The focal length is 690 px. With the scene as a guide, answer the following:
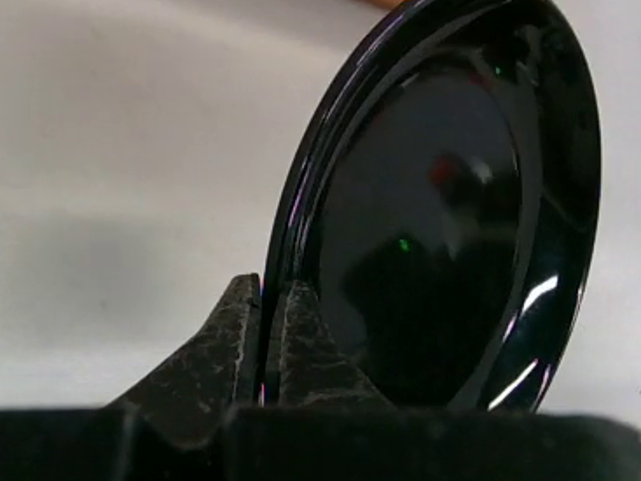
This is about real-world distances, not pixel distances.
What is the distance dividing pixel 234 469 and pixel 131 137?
1.058 ft

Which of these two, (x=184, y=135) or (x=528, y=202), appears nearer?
(x=528, y=202)

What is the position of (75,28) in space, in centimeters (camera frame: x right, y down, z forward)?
(-12.3, -10.6, 33.7)

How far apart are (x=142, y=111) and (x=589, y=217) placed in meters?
0.23

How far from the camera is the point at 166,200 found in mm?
351

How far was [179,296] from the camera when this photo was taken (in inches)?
13.64

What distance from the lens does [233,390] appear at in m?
0.09

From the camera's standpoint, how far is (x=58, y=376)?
309 millimetres

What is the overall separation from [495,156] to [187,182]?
188 mm

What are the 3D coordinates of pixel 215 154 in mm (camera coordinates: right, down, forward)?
(-57, -47, 370)

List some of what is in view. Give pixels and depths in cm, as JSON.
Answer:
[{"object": "glossy black round plate", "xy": [454, 247], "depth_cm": 21.3}]

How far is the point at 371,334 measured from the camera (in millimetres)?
194

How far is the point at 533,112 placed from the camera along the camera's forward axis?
220 millimetres

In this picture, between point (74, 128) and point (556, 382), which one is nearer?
point (74, 128)

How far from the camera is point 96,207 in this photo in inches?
12.99

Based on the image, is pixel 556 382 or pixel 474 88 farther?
pixel 556 382

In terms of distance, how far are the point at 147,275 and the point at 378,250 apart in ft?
0.59

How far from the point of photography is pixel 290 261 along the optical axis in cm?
14.2
